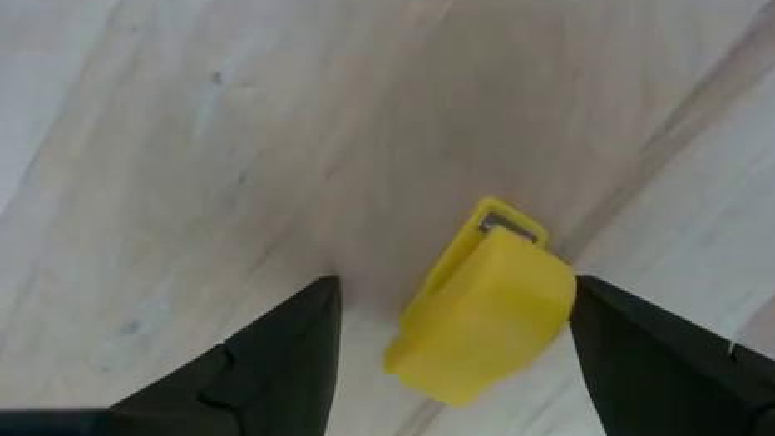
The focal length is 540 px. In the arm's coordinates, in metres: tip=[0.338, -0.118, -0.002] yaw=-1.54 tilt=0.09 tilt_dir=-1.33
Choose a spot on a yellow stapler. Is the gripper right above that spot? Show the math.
Yellow stapler: pixel (479, 303)
Spot straight below the gripper: (453, 294)
Gap right in the picture ≈ 0.002 m
Gap up in the picture ≈ 0.005 m
Picture right, in the arm's axes = (cos(yaw), sin(yaw)) = (cos(-1.54), sin(-1.54)) = (0.031, -1.000)
Picture up, in the arm's axes = (-sin(yaw), cos(yaw)) = (1.000, 0.031)
Move = gap right × picture right + gap up × picture up = 0.002 × (0.031, -1.000) + 0.005 × (1.000, 0.031) = (0.005, -0.002) m
New position = tip + move = (0.338, -0.118) + (0.005, -0.002) = (0.343, -0.120) m
Length of the move = √(0.005² + (-0.002)²) = 0.005 m
Lined up (within 0.02 m)? 0.005 < 0.02, so yes
